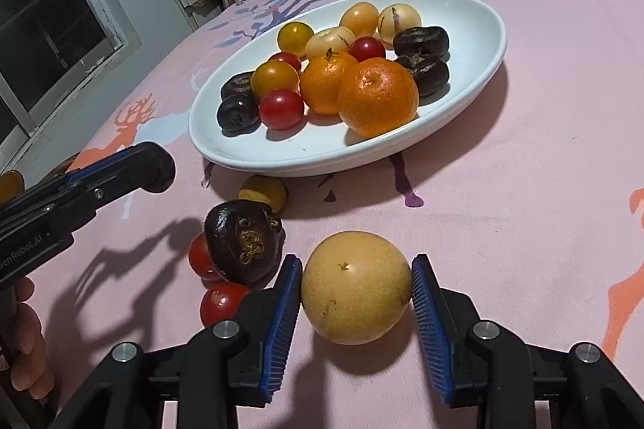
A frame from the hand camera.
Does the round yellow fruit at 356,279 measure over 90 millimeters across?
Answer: no
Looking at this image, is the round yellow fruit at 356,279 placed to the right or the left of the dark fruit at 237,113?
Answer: right
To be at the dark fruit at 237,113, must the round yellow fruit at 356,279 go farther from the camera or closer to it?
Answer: farther
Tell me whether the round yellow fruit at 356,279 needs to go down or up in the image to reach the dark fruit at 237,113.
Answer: up
